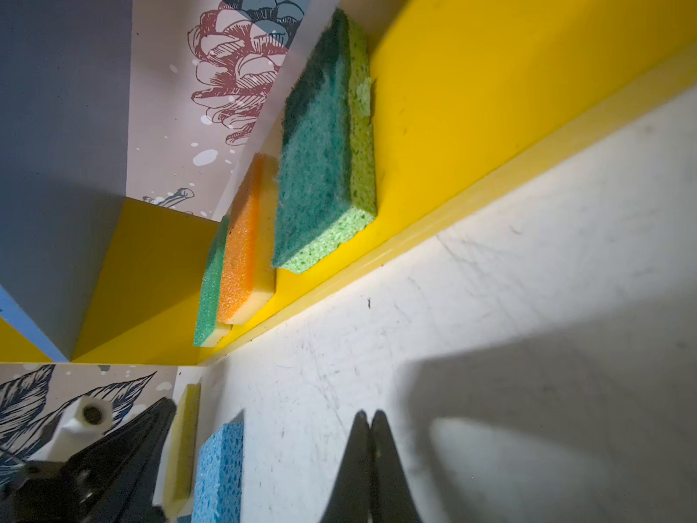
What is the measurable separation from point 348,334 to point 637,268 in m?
0.109

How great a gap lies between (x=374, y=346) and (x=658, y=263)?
3.64 inches

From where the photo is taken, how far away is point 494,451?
0.075 metres

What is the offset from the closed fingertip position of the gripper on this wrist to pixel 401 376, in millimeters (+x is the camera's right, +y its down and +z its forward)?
(13, -10, 13)

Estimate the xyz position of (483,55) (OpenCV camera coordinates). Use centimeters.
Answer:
(4.3, -6.0, 8.8)

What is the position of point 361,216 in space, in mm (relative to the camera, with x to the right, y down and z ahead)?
(6, -17, 119)

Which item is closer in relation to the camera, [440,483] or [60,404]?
[440,483]

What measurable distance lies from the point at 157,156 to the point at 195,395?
17.66 inches

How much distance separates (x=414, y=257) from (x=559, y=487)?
74mm

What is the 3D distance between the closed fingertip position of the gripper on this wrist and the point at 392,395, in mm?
18

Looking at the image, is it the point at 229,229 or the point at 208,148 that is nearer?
the point at 229,229

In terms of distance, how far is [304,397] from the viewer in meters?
0.166

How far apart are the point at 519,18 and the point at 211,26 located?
1.539 ft

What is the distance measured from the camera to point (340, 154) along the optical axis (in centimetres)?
11.9

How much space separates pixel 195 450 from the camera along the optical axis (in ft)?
1.187

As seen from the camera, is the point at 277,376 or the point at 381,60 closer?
the point at 381,60

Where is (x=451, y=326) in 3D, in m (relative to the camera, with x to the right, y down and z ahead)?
(0.034, 0.020, 0.093)

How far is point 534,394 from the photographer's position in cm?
6.9

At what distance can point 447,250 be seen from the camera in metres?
0.100

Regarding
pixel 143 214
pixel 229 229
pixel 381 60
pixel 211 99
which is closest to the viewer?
pixel 381 60

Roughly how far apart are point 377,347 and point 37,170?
0.180 m

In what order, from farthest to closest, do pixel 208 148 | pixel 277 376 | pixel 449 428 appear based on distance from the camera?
pixel 208 148 → pixel 277 376 → pixel 449 428

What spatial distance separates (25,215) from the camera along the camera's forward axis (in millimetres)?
169

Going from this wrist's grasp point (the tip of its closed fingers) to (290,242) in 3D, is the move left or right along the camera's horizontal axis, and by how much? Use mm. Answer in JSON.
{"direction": "left", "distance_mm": 34}

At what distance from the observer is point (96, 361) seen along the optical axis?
35.0cm

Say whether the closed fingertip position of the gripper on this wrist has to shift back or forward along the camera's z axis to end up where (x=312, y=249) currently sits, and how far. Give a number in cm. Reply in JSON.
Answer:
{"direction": "forward", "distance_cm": 4.8}

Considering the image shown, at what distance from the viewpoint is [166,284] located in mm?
411
